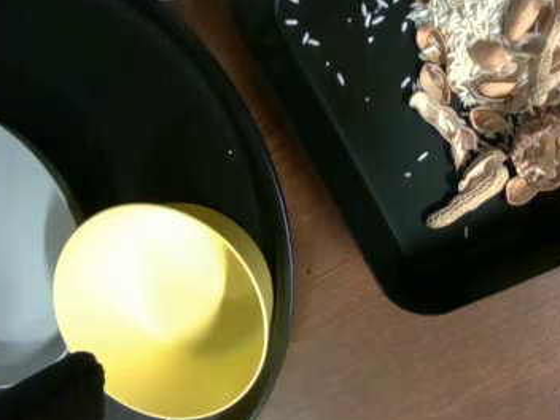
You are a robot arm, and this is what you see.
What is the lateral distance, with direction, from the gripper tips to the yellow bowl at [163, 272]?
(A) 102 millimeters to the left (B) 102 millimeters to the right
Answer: (A)
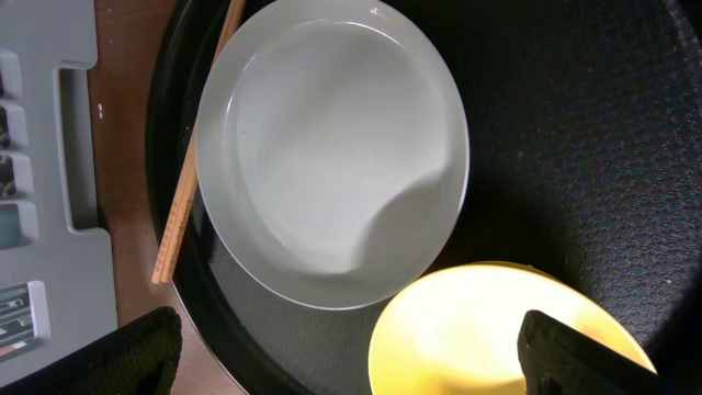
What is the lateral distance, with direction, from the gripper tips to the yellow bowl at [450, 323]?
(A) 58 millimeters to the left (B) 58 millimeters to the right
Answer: (B)
